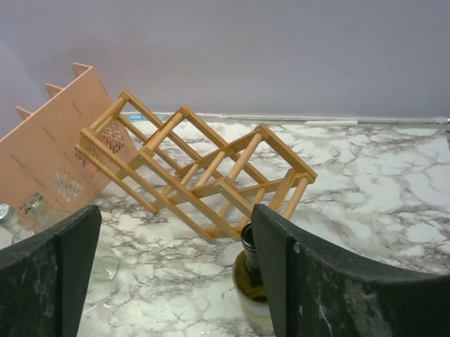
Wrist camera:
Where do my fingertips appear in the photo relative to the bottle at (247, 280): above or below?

In the photo, the fingertips are above the bottle at (247, 280).

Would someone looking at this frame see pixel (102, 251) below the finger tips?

Yes.

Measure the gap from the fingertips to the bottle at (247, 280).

My estimate: 0.254 m.

